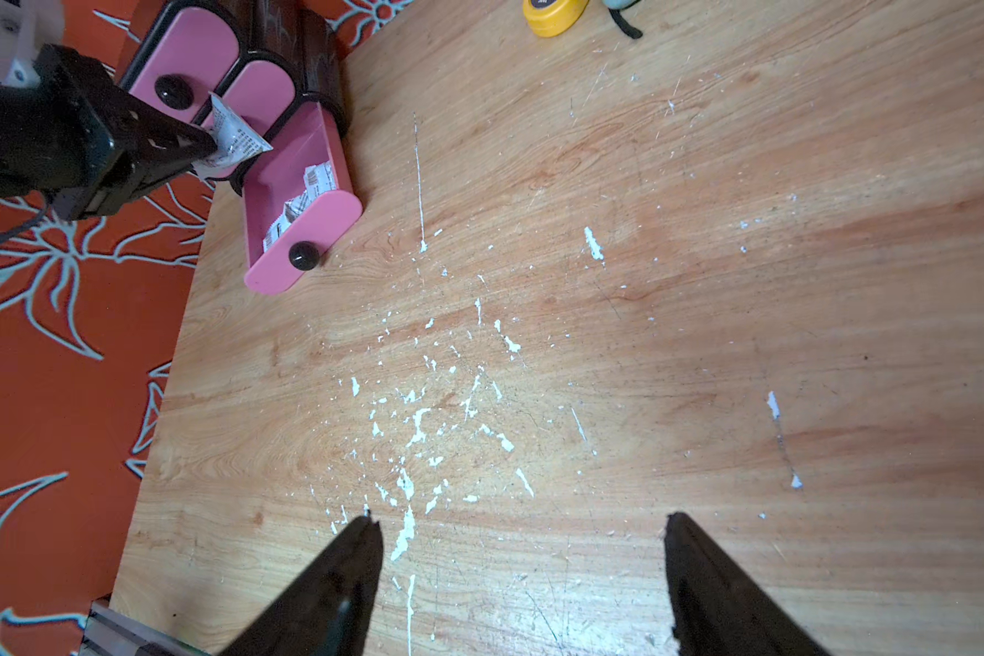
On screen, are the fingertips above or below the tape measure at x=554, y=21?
below
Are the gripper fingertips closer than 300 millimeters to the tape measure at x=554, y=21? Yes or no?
no
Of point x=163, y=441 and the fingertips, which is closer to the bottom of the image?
the fingertips
